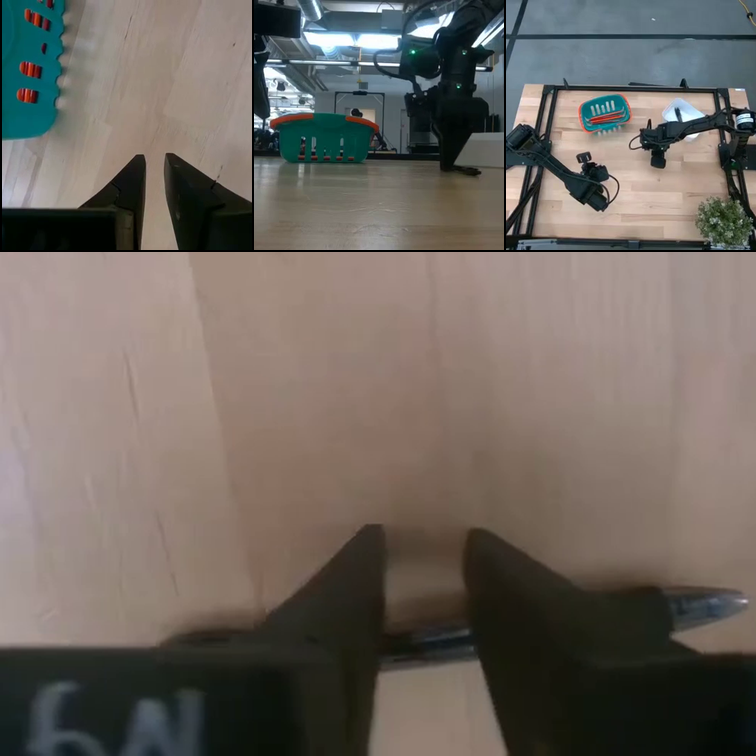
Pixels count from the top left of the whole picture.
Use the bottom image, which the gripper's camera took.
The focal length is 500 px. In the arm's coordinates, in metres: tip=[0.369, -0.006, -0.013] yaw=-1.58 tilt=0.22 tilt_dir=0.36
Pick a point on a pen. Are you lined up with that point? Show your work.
Pen: at (706, 605)
Where the gripper would land: (421, 565)
Gap right in the picture ~ 0.056 m
Gap up in the picture ~ -0.004 m
Picture right, in the arm's axes = (cos(yaw), sin(yaw)) = (cos(-1.58), sin(-1.58)) = (-0.009, -1.000)
Picture up, in the arm's axes = (-sin(yaw), cos(yaw)) = (1.000, -0.009)
Move = gap right * picture right + gap up * picture up = 0.056 * (-0.009, -1.000) + (-0.004) * (1.000, -0.009) = (-0.005, -0.056) m
New position = tip + move = (0.369, -0.006) + (-0.005, -0.056) = (0.364, -0.062) m
Distance to move = sqrt((-0.005)**2 + (-0.056)**2) = 0.056 m
Lined up (within 0.02 m)? 0.056 >= 0.02, so no
